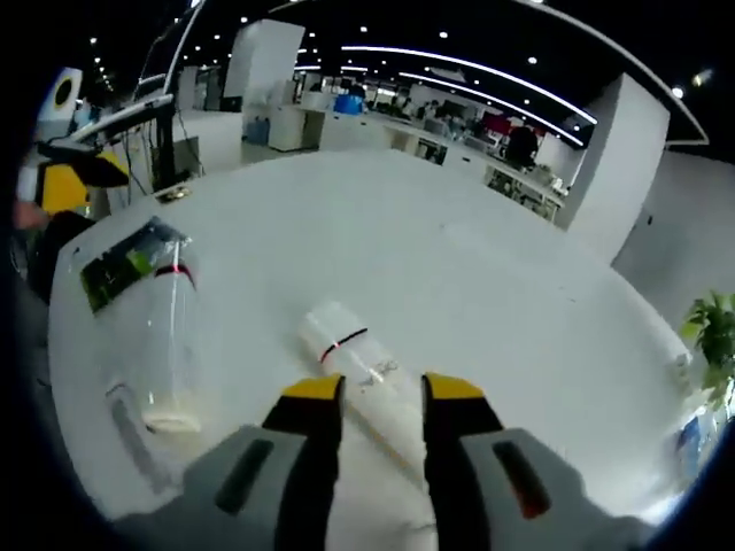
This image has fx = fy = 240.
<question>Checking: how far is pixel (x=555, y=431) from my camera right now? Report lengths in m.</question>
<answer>0.143 m.</answer>
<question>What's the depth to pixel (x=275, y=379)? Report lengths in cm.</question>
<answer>14.5 cm.</answer>
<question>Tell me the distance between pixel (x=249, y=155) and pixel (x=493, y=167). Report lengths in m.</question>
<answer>3.077 m.</answer>
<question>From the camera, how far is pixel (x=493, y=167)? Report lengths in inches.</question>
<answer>75.1 in.</answer>
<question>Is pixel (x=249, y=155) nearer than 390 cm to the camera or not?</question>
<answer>Yes.</answer>
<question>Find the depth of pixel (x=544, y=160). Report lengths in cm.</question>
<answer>372.5 cm.</answer>
